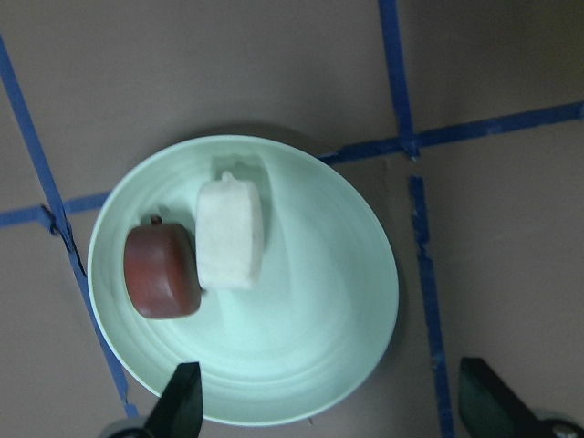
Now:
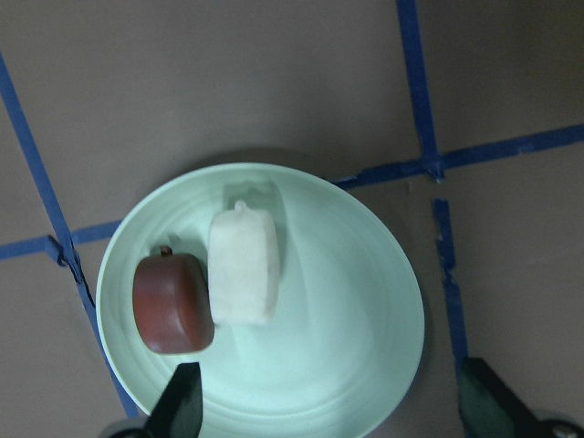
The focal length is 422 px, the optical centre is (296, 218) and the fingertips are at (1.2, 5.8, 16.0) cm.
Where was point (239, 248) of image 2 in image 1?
[225, 216]
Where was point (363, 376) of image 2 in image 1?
[341, 344]
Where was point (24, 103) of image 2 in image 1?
[19, 76]
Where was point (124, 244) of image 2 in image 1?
[115, 213]
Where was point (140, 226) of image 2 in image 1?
[131, 196]
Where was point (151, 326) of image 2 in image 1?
[141, 292]
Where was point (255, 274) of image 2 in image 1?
[240, 240]
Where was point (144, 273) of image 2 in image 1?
[135, 241]
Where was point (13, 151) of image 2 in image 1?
[8, 121]
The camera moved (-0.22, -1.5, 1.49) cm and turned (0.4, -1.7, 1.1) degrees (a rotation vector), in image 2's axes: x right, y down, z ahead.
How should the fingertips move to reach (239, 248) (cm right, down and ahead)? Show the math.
Same point in image 1: (225, 216)
Lens distortion: small
Corrected for the turn = (225, 216) rotated by (-0.4, 1.7, -1.1) degrees = (238, 220)
Shift in y = 220 - 248 = -28 px
Pixels from centre = 220 - 218 = 2 px
Depth = (focal length * move down - pixels from centre * move ahead) / shift = (422 * (-1.5) - 2 * 1.49) / (-28) = (-633 - 2.98) / (-28) = -635.98 / (-28) = 22.7 cm
Right of the camera = (x - centre x) * depth / focal length = (239 - 296) * 22.7 / 422 = -3.1 cm
Down from the camera = (y - centre y) * depth / focal length = (248 - 218) * 22.7 / 422 = 1.6 cm
Offset = (right, down, depth) - fingertips = (-3.1, 1.6, 22.7) - (1.2, 5.8, 16.0) = (-4.3, -4.2, 6.7) cm
Would the fingertips close on that exact spot? no
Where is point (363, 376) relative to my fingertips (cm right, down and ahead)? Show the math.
Same point in image 1: (341, 344)
Lens distortion: small
Corrected for the turn = (341, 344) rotated by (-0.4, 1.7, -1.1) degrees = (356, 347)
Shift in y = 347 - 376 = -29 px
Pixels from centre = 347 - 218 = 129 px
Depth = (focal length * move down - pixels from centre * move ahead) / shift = (422 * (-1.5) - 129 * 1.49) / (-29) = (-633 - 192.21) / (-29) = -825.21 / (-29) = 28.5 cm
Right of the camera = (x - centre x) * depth / focal length = (363 - 296) * 28.5 / 422 = 4.5 cm
Down from the camera = (y - centre y) * depth / focal length = (376 - 218) * 28.5 / 422 = 10.7 cm
Offset = (right, down, depth) - fingertips = (4.5, 10.7, 28.5) - (1.2, 5.8, 16.0) = (3.3, 4.9, 12.5) cm
Would the fingertips close on that exact spot? no
